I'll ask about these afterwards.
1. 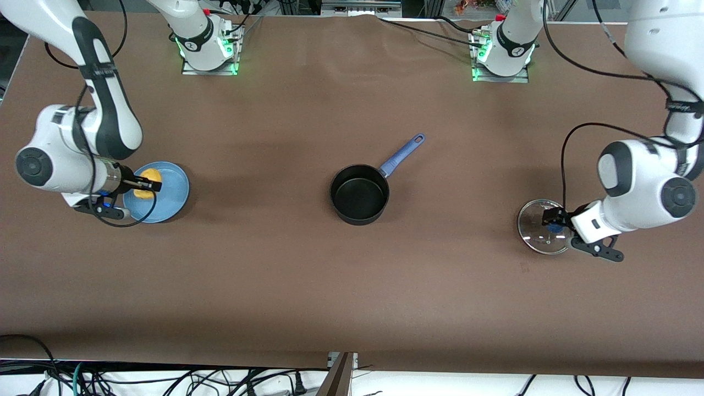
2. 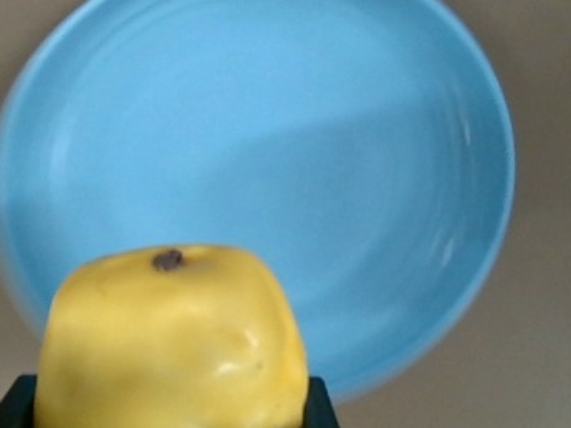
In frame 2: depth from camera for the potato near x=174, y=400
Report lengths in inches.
Estimated at 5.0 inches.

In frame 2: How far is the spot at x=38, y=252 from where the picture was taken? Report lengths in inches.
The spot at x=38, y=252 sits about 9.6 inches away.

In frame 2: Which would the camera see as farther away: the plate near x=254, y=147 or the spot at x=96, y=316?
The plate near x=254, y=147, it's more distant.

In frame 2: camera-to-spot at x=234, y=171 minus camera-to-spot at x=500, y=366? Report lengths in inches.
Roughly -2.8 inches.

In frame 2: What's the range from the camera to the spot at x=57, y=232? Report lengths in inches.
That's 9.7 inches.

